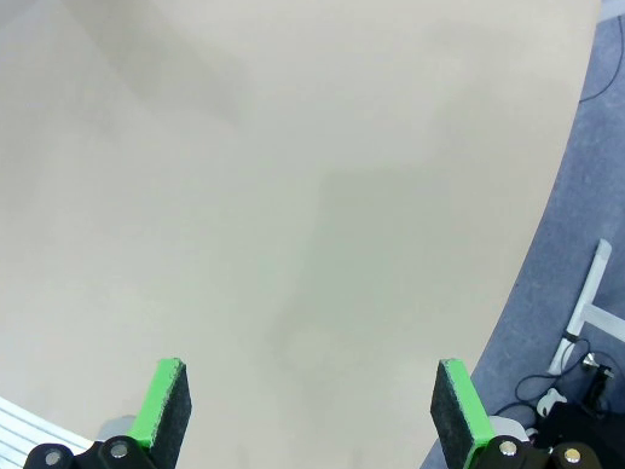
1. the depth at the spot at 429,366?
35.0cm.
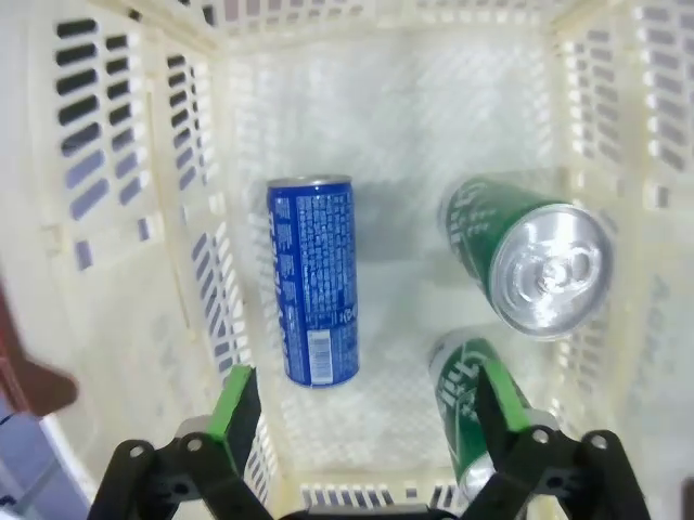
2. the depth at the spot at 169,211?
17.9cm.
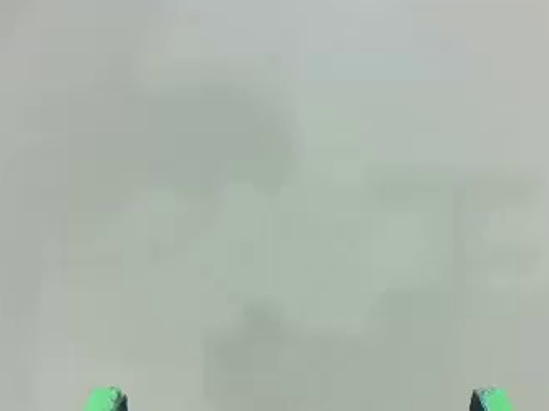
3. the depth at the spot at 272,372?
25.7cm.
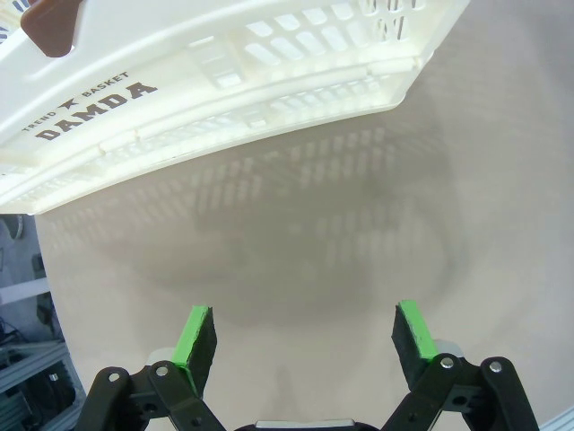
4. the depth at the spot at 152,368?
8.9cm.
